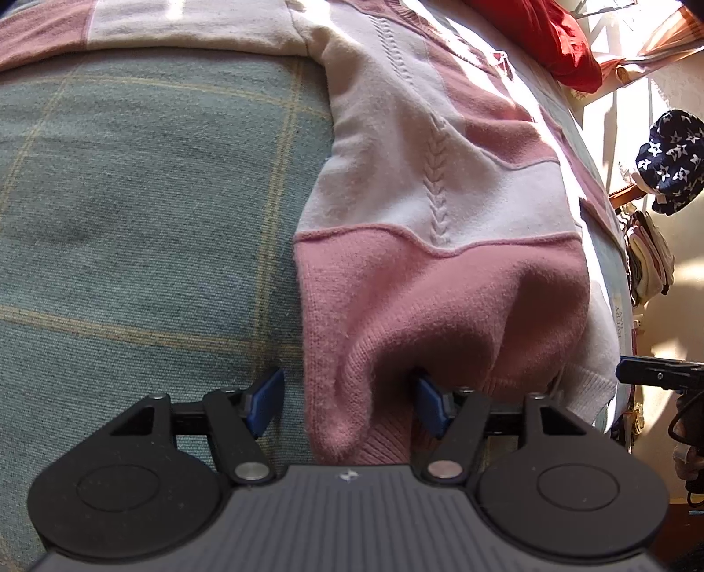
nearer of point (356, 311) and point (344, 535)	Point (344, 535).
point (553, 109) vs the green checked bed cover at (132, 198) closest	The green checked bed cover at (132, 198).
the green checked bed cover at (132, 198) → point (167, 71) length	98 millimetres.
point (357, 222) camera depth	165 millimetres.
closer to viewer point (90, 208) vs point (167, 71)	Point (90, 208).
